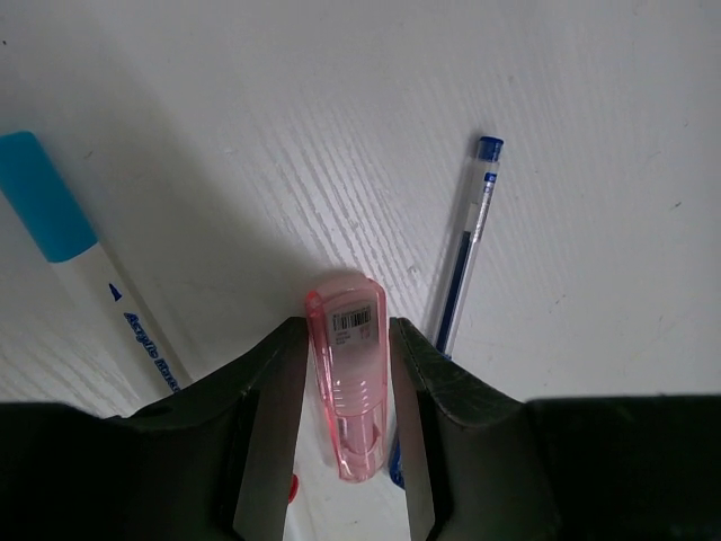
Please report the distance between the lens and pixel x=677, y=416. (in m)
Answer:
0.03 meters
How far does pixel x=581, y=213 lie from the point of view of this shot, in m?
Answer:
0.19 meters
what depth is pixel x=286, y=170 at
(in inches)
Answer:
5 inches
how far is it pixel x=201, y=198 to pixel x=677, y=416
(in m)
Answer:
0.12 meters
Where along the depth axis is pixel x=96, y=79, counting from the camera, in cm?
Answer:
11 centimeters
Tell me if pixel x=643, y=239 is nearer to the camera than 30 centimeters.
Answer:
yes
